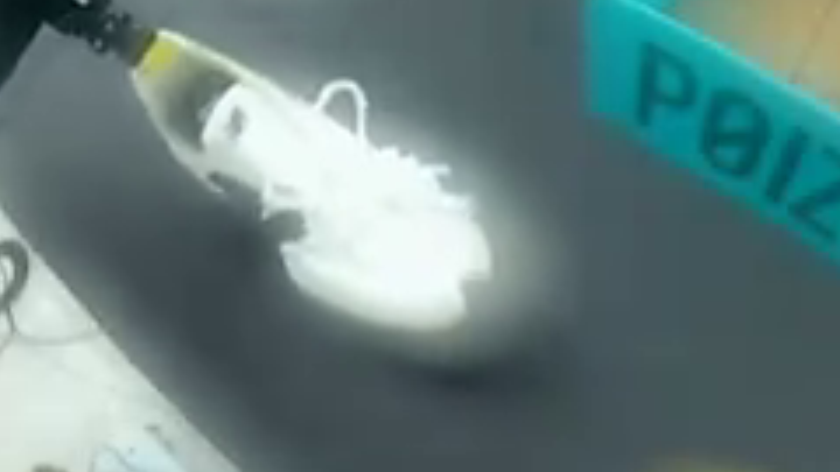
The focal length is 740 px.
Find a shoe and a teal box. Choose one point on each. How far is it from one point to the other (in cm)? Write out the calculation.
Shoe: at (383, 242), depth ≈ 44.8 cm
Teal box: at (771, 145), depth ≈ 45.6 cm
Offset in the image plane ≈ 27.5 cm
Depth offset = 45.6 − 44.8 = 0.8 cm
Total distance = √(offset in the image plane² + depth offset²) = √(27.5² + 0.8²) = 27.5 cm
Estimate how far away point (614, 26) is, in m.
0.486
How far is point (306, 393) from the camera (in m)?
0.562
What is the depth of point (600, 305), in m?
0.535
